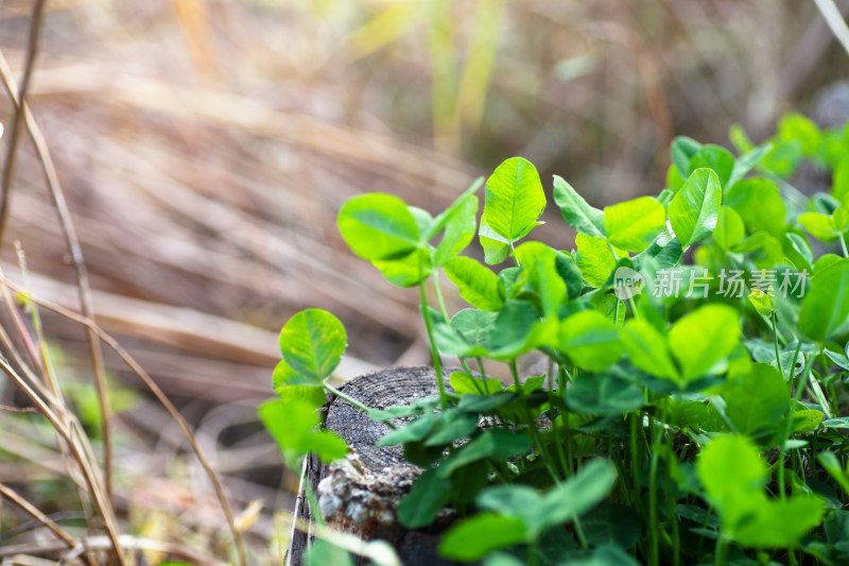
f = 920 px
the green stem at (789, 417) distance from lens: 299 mm.
